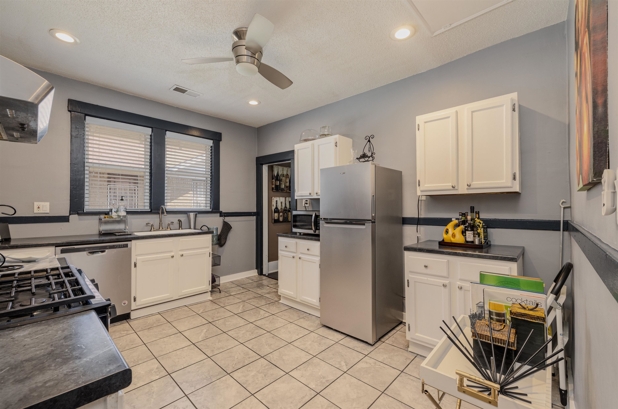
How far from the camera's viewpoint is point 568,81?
2.13 m

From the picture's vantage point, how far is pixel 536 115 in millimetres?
2320

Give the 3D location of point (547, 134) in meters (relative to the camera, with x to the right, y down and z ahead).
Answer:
(2.00, -0.59, 2.28)

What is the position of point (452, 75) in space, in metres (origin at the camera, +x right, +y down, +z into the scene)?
(1.47, -1.32, 2.78)

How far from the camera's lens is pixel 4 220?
9.04 feet

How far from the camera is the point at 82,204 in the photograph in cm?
322

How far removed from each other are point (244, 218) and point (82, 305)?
159 inches

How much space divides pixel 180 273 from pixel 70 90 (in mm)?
2495

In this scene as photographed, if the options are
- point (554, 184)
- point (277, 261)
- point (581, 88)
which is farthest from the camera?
point (277, 261)

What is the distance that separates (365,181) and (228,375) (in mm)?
1972

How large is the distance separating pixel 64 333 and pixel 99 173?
344 centimetres

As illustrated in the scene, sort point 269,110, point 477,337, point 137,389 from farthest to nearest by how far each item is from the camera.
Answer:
1. point 269,110
2. point 137,389
3. point 477,337

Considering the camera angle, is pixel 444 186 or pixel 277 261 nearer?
pixel 444 186

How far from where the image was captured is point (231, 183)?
4.74 m

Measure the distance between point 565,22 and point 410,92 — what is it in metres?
1.30

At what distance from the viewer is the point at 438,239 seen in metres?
2.85

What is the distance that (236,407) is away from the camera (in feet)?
5.69

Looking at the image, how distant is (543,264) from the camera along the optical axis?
89.2 inches

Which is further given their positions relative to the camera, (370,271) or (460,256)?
(370,271)

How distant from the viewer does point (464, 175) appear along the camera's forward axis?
7.87 feet

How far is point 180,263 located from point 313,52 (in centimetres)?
295

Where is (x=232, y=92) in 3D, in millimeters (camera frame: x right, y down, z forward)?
(-999, -1454, 3525)
